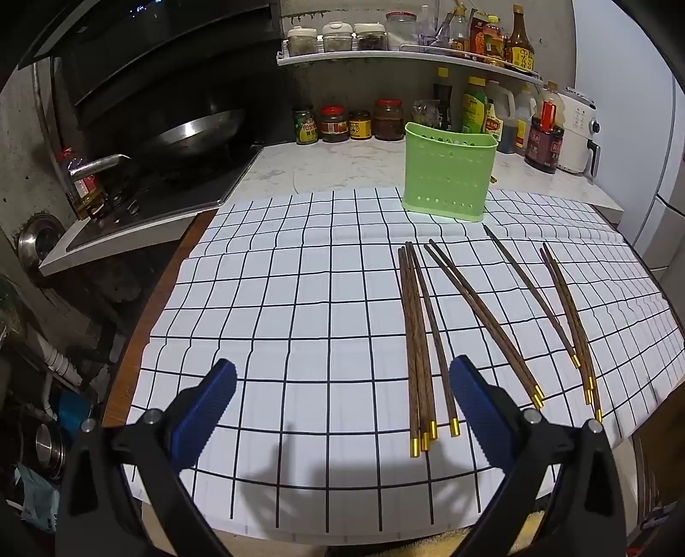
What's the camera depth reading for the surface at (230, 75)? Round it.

55 centimetres

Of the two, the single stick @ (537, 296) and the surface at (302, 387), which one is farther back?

the single stick @ (537, 296)

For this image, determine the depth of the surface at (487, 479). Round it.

15 centimetres

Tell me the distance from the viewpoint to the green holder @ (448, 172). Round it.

34 centimetres

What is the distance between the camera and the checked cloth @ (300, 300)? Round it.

29 centimetres

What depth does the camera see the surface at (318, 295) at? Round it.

29 centimetres

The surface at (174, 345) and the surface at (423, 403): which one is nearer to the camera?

the surface at (423, 403)

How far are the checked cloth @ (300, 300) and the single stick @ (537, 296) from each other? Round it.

29 centimetres

